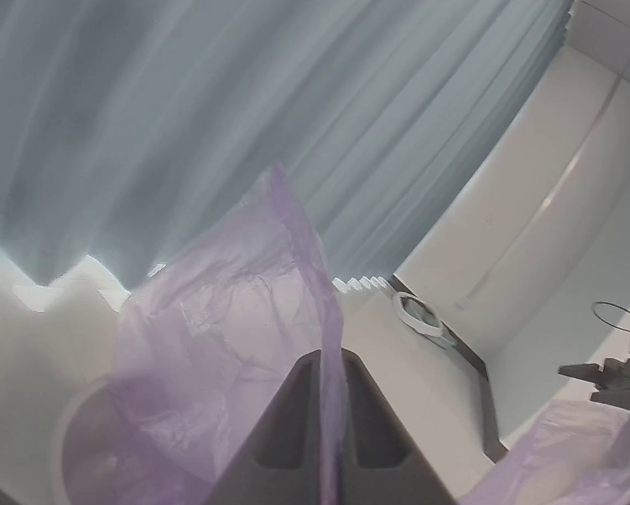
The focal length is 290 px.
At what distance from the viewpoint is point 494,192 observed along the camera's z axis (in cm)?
190.8

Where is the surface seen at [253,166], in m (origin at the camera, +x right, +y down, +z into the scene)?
(-0.146, -0.199, 0.646)

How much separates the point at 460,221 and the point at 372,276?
842mm

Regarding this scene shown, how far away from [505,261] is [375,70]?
189.3 cm

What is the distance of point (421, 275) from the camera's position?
217.6 centimetres

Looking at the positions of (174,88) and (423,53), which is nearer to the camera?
(174,88)

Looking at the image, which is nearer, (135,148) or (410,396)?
(135,148)

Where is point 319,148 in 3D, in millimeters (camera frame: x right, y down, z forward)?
(12, -264, 702)

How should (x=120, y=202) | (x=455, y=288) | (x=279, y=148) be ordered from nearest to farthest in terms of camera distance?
1. (x=120, y=202)
2. (x=279, y=148)
3. (x=455, y=288)

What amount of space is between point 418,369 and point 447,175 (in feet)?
3.47

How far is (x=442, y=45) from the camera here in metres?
0.68

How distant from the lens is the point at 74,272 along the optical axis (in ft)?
1.72

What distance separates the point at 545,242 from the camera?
1751 mm

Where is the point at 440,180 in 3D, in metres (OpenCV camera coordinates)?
(0.692, -0.382, 1.458)

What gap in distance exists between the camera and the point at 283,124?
60.7cm

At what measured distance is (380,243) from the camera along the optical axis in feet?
4.94

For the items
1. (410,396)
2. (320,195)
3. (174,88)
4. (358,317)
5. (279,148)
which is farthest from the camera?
(358,317)

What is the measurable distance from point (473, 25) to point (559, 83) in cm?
177.6

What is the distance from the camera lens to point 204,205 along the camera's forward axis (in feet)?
2.16

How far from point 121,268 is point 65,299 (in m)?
0.14

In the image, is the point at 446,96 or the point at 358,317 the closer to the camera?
the point at 446,96

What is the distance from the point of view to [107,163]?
1.253ft

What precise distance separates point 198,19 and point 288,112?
296 mm
